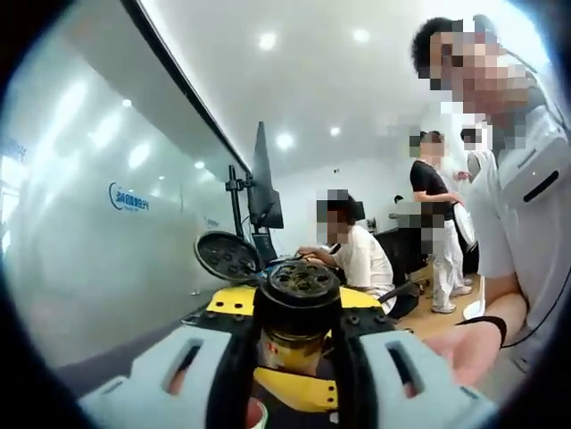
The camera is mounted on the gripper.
As seen in the photo, which lies farther from the camera: the spot at pixel 326,48 or the spot at pixel 376,68? the spot at pixel 376,68
The spot at pixel 136,239 or the spot at pixel 351,90: which one is nearer the camera? the spot at pixel 136,239
Tell me the distance from the viewpoint to the spot at pixel 135,269. Roughly is fine. ~52cm
How far into the scene is the spot at pixel 143,109, counting from the camera? Roughly is fine. ~65cm
what depth is the spot at pixel 358,121 at
Roughly is fine. ~223cm
